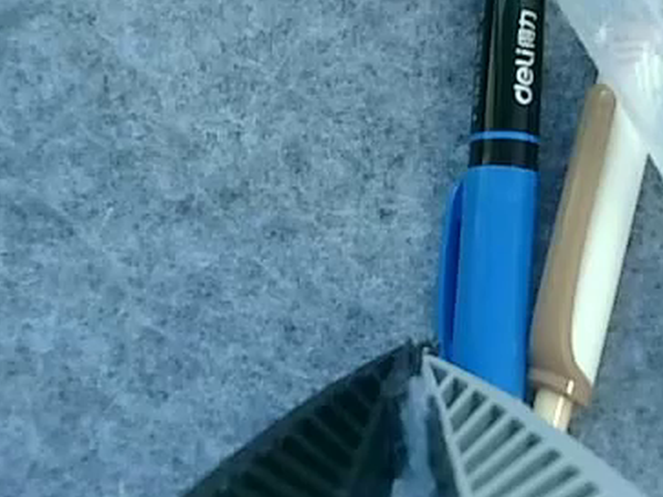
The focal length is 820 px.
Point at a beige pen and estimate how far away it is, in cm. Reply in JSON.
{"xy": [585, 265], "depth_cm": 12.7}
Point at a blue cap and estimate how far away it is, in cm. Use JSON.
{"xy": [492, 243], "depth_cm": 12.9}
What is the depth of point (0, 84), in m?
0.15
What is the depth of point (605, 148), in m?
0.13
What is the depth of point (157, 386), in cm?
14.1
